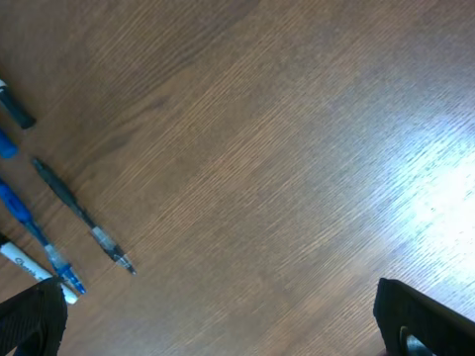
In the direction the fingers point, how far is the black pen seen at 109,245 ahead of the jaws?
18 centimetres
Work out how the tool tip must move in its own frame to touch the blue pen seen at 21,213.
19 centimetres left, 8 centimetres down, 19 centimetres forward
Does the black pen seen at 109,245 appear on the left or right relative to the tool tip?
Left
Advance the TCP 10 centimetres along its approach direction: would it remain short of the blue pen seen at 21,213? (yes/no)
Yes
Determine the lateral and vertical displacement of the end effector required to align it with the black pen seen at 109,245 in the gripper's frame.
11 centimetres left, 12 centimetres down
